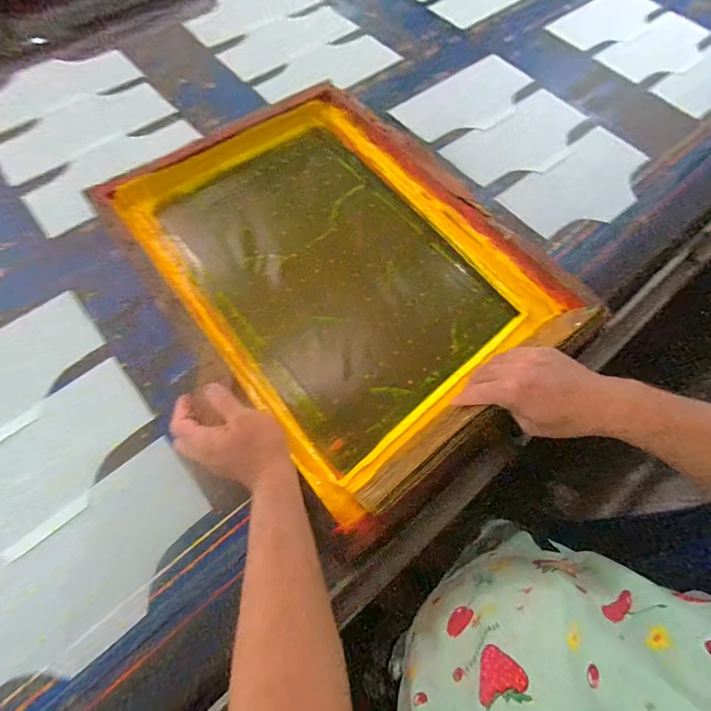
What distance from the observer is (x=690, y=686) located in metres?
0.211

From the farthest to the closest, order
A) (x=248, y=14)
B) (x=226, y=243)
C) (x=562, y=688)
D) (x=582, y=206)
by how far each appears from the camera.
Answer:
1. (x=248, y=14)
2. (x=582, y=206)
3. (x=226, y=243)
4. (x=562, y=688)

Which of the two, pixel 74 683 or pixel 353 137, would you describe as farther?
pixel 353 137

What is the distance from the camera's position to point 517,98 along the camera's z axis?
807mm

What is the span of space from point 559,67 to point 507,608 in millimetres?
1145

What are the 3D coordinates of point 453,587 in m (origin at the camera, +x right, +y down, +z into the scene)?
(0.107, 0.253, 0.407)

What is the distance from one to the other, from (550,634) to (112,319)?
0.667 m

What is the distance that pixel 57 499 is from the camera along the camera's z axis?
0.480 m

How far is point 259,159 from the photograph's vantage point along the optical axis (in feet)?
2.352

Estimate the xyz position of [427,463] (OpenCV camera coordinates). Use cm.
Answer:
(7.7, 11.5, 39.8)

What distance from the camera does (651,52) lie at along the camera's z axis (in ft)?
3.282

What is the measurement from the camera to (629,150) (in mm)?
740

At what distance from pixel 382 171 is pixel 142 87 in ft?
1.868

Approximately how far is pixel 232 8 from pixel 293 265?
31.46 inches

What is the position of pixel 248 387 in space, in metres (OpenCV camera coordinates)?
(-0.152, 0.045, 0.527)

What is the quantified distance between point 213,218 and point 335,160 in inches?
10.12

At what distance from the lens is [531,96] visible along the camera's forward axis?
2.625ft

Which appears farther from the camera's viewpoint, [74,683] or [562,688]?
[74,683]

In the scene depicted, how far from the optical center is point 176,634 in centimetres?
43.4

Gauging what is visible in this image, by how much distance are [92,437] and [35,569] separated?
0.158 metres

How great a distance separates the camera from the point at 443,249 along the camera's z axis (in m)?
0.640

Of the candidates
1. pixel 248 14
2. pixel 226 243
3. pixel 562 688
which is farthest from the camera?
pixel 248 14

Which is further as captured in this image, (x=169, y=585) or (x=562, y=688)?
(x=169, y=585)
